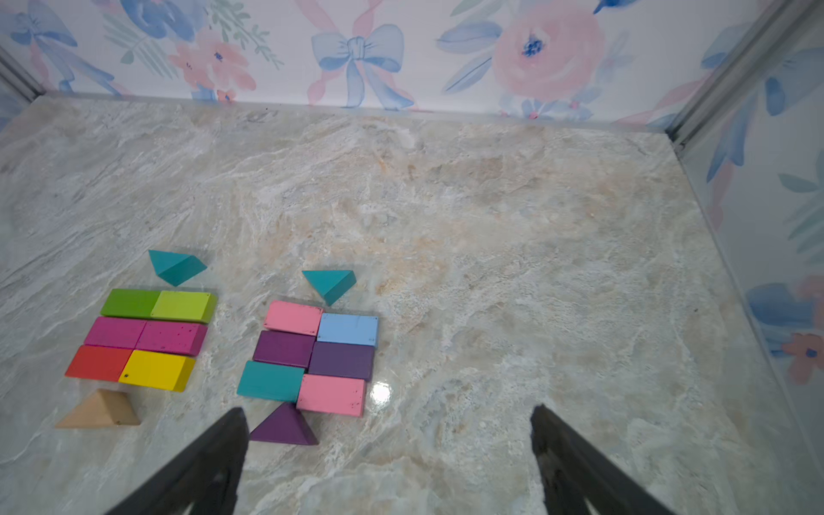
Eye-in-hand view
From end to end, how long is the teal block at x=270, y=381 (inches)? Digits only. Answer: 2.3
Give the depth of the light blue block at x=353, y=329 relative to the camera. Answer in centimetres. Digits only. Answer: 30.1
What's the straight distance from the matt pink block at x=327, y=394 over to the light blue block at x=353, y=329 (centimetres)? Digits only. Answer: 6.1
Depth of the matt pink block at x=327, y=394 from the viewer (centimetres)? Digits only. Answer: 27.4
